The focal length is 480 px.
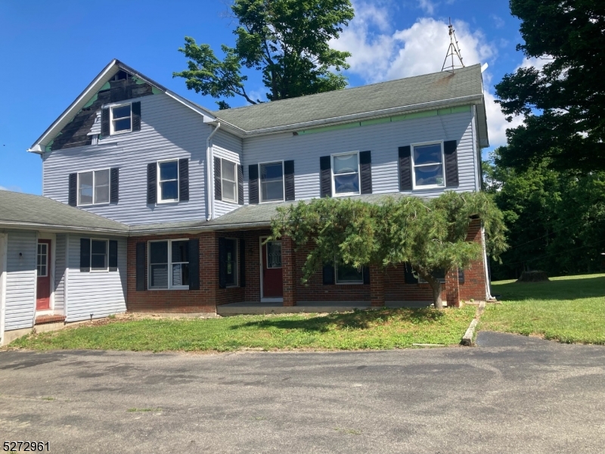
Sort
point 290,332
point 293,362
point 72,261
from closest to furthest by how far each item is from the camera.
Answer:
point 293,362 < point 290,332 < point 72,261

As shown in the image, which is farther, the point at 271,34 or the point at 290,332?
the point at 271,34

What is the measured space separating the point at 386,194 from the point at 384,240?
5012 millimetres

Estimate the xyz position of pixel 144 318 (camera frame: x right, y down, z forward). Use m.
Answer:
(-5.26, 3.02, 15.96)

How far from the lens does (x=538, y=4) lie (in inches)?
695

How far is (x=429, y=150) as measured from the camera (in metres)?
15.3

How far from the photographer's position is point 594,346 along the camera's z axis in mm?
8477

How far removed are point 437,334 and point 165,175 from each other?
11069 millimetres

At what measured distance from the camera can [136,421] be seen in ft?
18.6

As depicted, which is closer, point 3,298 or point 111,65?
point 3,298

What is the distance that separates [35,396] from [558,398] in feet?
23.7

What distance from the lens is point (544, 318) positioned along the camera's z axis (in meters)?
11.1

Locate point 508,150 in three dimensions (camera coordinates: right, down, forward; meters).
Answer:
(8.93, -3.29, 20.86)

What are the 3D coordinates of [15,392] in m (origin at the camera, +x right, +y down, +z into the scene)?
(-4.52, 2.60, 7.57)

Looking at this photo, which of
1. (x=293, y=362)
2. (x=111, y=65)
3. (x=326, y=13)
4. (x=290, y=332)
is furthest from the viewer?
(x=326, y=13)

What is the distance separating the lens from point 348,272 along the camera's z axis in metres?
15.8

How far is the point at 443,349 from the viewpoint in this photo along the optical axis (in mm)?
8711

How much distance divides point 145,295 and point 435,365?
11.7 m

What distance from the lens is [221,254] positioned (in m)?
15.8

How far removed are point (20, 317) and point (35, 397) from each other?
667 cm

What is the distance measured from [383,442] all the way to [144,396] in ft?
12.2

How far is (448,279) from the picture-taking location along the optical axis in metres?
13.4

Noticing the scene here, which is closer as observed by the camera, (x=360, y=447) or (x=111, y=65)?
(x=360, y=447)
